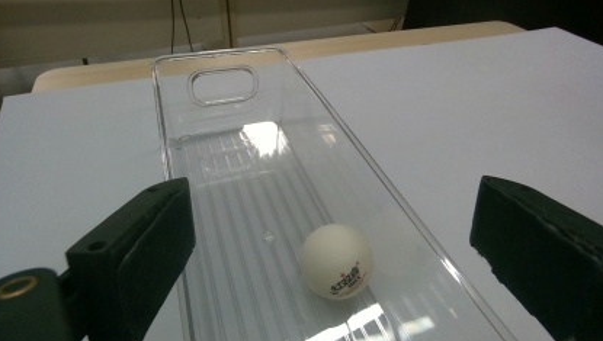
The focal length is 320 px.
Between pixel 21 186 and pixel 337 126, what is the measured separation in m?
0.24

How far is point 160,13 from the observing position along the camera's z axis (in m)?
1.27

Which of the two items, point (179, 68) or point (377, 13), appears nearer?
point (179, 68)

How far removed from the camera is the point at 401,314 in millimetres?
182

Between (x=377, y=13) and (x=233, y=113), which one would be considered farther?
(x=377, y=13)

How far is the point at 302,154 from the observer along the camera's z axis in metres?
0.27

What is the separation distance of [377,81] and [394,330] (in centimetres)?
28.2

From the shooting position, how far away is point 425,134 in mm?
307

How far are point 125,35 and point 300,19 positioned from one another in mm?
782

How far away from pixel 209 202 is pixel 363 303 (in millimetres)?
126

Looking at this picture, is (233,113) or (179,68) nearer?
(179,68)

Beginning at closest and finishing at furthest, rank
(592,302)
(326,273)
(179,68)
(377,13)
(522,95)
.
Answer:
(592,302)
(326,273)
(179,68)
(522,95)
(377,13)

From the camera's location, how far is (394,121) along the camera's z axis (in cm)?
32.0

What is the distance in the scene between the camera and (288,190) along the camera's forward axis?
0.797 feet

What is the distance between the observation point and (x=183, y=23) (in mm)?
1329

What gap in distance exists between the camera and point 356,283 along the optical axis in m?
0.16

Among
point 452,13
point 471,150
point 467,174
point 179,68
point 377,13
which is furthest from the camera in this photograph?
point 377,13

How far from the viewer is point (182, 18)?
51.90 inches

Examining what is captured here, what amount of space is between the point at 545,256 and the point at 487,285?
0.15 meters

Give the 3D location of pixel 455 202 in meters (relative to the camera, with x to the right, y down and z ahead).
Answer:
(0.121, 0.025, 0.246)

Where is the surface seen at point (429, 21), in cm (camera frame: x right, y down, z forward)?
(54.9, -64.2, 134.9)

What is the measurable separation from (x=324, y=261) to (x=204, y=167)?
142mm

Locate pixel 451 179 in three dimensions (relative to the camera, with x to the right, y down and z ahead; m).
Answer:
(0.126, 0.007, 0.265)
